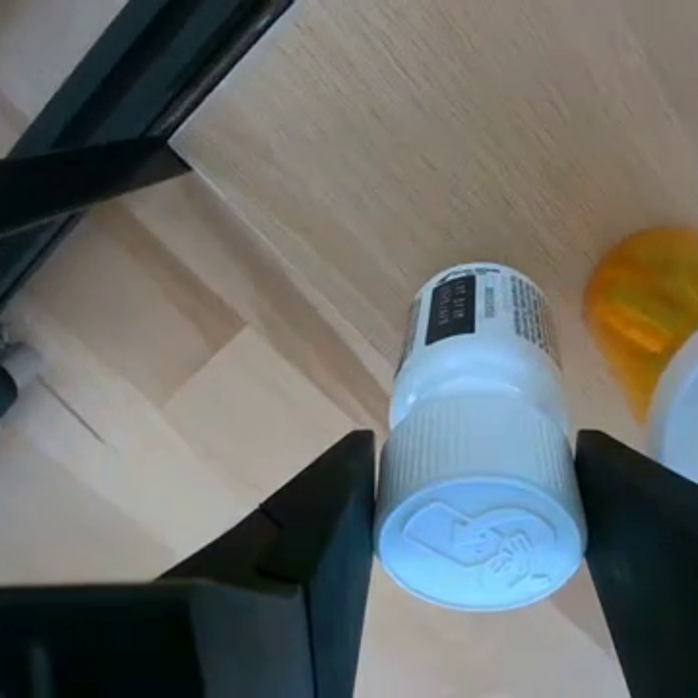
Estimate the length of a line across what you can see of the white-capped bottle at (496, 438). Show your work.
True span: about 3.1 cm
Endpoints: (386, 438), (571, 438)
Span in pixels = 571 - 386 = 185 px
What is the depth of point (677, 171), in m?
0.138
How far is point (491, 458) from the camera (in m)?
0.093
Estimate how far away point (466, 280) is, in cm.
13.5
